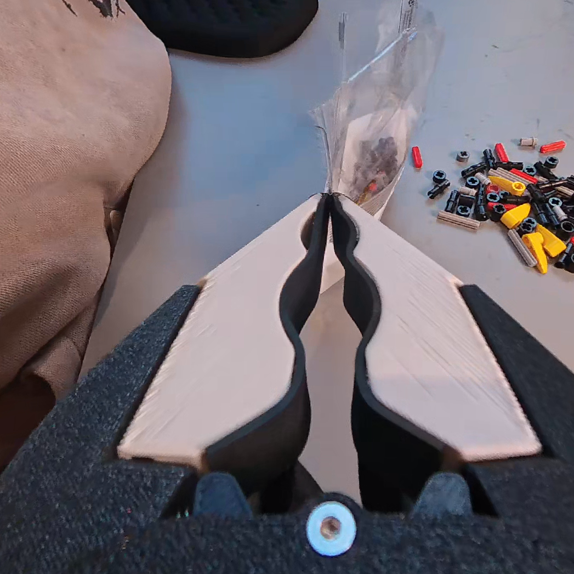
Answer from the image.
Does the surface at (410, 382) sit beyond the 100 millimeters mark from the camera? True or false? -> False
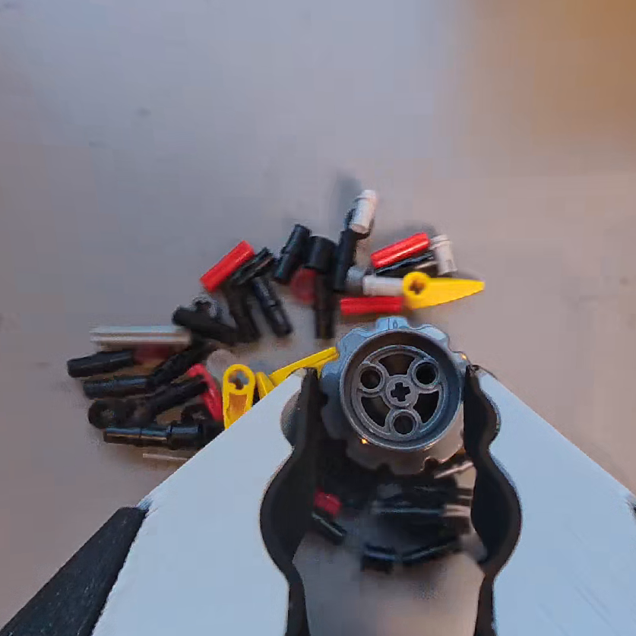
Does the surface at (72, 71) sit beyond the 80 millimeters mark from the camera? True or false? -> True
